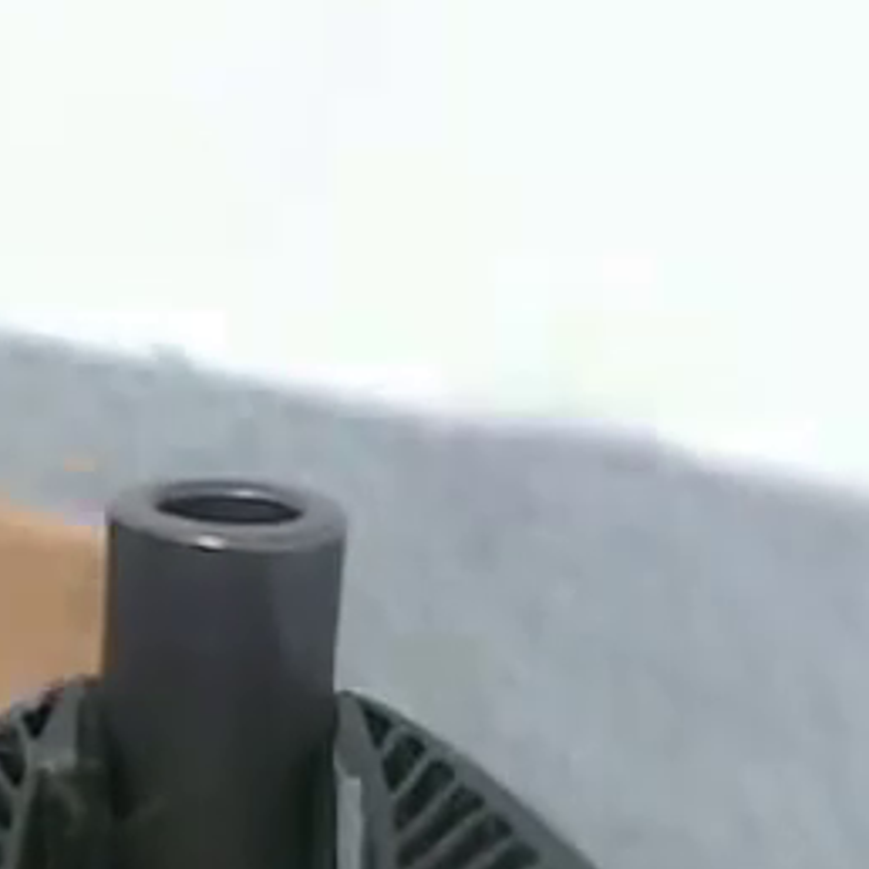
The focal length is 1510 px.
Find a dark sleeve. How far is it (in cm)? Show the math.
Pixel: (227, 655)
Edges: (102, 724), (338, 726)
Apparent span = √((338 − 102)² + (726 − 724)²) = 236 px
Real span ≈ 1.8 cm
Depth = focal length × real span ÷ apparent span = 1510 × 1.8 ÷ 236 = 11.5 cm
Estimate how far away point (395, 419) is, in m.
0.400
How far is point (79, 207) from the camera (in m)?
0.394
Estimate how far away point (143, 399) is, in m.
0.390
